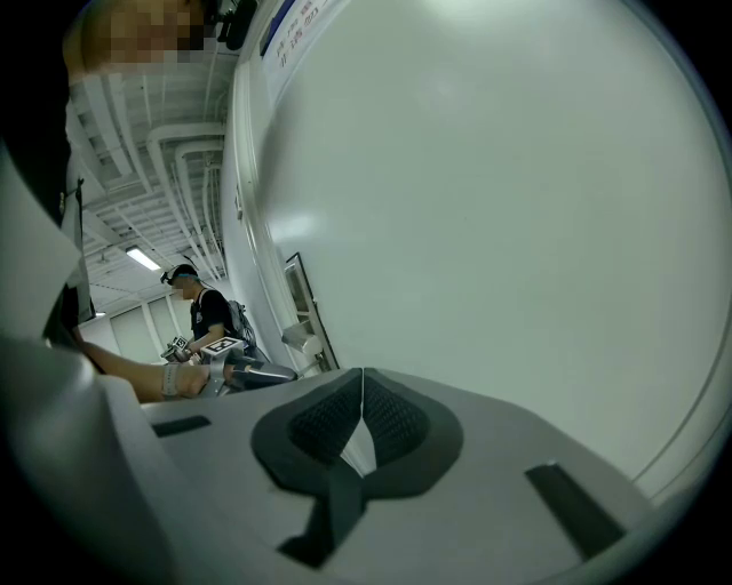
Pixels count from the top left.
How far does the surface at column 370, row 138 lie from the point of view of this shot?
4.6 in or so.

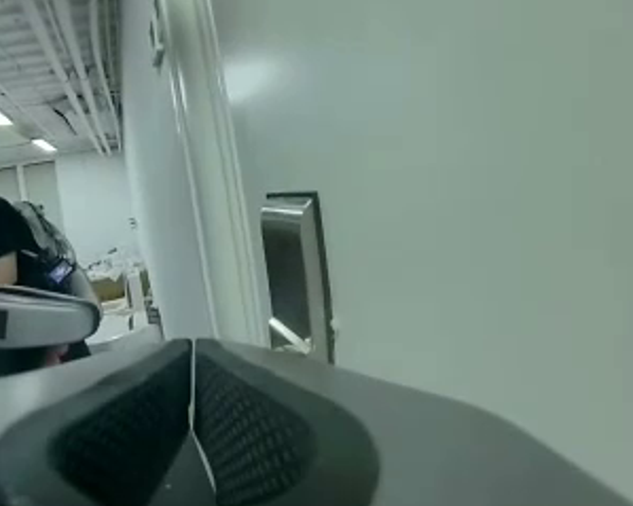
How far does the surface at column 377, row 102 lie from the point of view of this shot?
5.6 in or so.

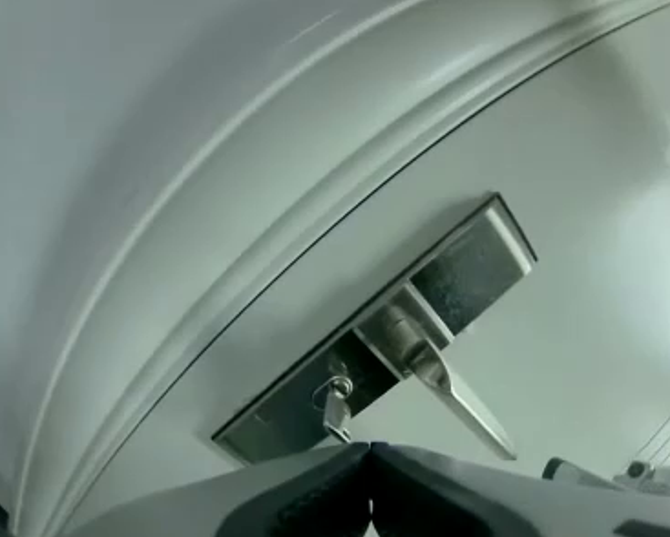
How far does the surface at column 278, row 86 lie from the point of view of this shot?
7.0 in or so.

